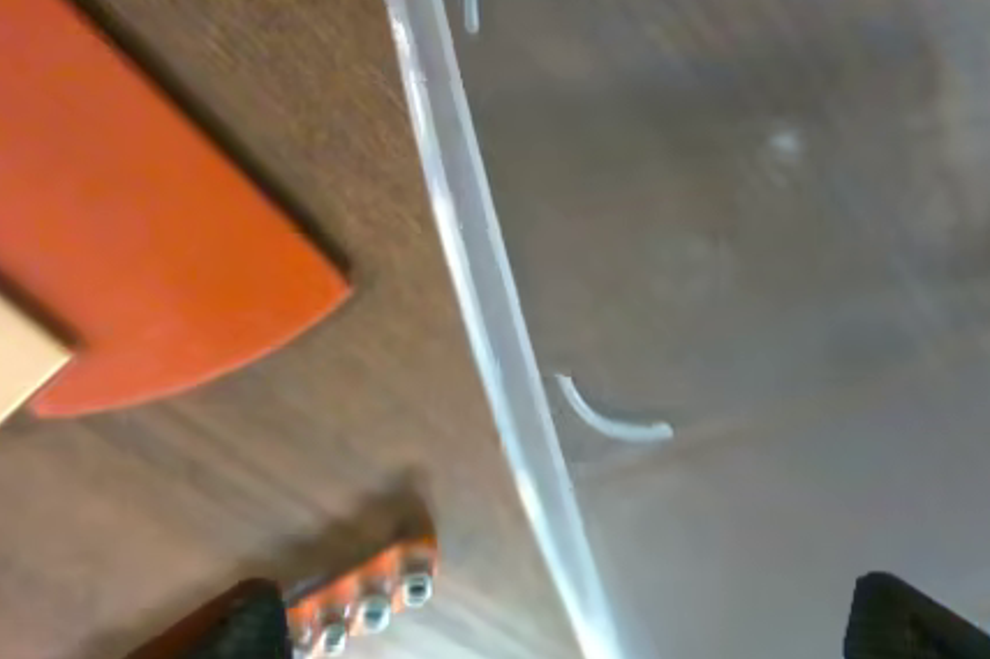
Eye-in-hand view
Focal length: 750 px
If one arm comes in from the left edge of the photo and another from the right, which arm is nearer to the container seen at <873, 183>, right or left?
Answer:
right
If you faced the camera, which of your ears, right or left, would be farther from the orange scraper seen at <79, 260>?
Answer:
left
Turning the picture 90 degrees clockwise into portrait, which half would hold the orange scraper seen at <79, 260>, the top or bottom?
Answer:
top
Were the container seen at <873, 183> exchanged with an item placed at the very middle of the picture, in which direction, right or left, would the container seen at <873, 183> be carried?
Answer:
left
